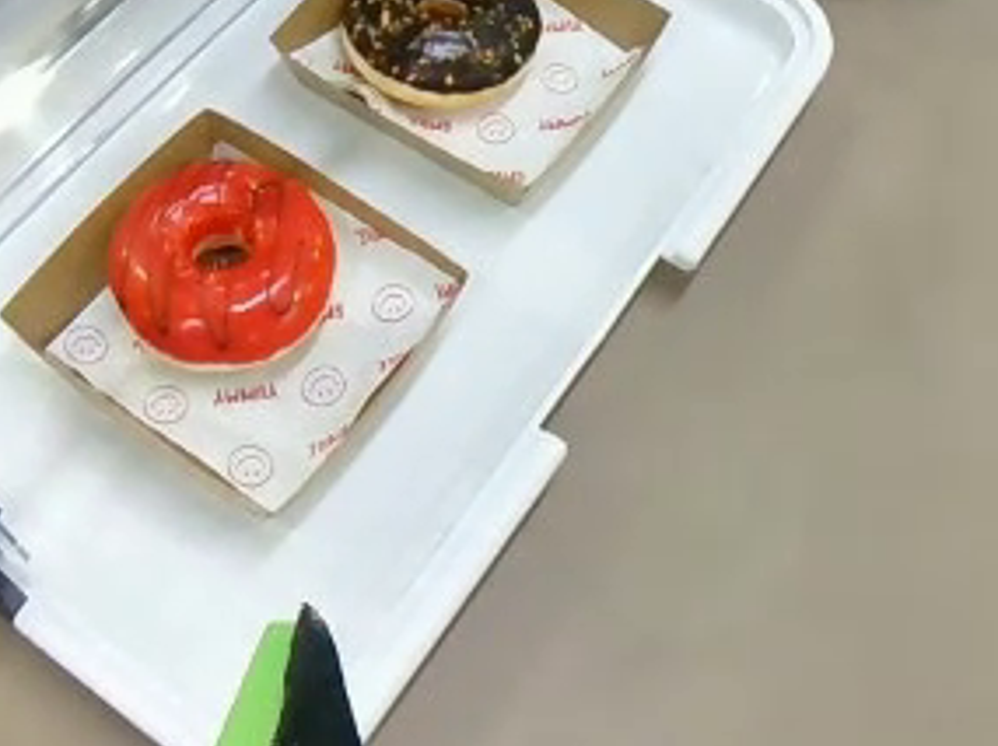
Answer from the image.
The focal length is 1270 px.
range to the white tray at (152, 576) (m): 0.45
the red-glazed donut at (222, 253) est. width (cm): 9
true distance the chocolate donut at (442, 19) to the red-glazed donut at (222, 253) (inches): 6
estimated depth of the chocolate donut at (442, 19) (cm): 58
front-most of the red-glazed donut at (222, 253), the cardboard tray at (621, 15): red-glazed donut
